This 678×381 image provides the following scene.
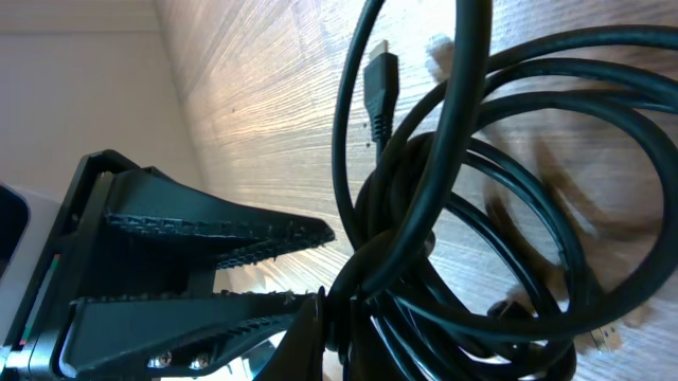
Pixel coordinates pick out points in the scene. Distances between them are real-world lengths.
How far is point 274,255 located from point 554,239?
0.381 ft

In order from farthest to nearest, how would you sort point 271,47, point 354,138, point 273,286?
1. point 273,286
2. point 271,47
3. point 354,138

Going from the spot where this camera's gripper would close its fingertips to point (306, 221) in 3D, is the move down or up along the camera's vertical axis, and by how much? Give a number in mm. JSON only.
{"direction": "up", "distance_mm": 24}

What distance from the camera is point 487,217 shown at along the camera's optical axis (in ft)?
0.558

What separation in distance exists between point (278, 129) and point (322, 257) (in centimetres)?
14.7

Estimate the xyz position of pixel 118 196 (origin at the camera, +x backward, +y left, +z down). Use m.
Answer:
(-0.121, 0.077, 0.002)

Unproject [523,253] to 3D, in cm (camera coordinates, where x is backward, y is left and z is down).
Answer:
(-16.7, -9.2, 3.1)

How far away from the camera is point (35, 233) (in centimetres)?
12.0

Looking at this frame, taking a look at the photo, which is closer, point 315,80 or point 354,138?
point 354,138

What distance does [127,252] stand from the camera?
131mm

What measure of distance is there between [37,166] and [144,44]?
1.092 ft

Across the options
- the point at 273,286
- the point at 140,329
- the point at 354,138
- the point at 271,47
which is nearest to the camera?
the point at 140,329

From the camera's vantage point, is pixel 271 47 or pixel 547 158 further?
pixel 271 47

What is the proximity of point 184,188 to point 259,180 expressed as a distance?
360 mm

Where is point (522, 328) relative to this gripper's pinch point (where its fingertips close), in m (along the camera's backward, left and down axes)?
(-0.002, -0.054, 0.005)

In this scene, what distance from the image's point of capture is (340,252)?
1.078ft

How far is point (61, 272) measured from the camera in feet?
0.370

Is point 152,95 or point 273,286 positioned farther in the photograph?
point 152,95

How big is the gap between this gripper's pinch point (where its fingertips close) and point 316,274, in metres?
0.308

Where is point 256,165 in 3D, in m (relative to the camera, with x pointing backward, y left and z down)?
(-0.465, 0.106, -0.033)

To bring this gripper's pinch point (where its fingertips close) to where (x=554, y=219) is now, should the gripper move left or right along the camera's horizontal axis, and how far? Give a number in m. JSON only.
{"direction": "right", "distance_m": 0.090}

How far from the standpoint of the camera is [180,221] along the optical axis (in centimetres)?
11.8

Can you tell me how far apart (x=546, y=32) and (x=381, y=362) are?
0.457 ft

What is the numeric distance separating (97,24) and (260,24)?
0.588 m

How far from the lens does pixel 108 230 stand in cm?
12.2

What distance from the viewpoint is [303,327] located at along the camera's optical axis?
7.3cm

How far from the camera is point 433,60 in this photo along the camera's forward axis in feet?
0.593
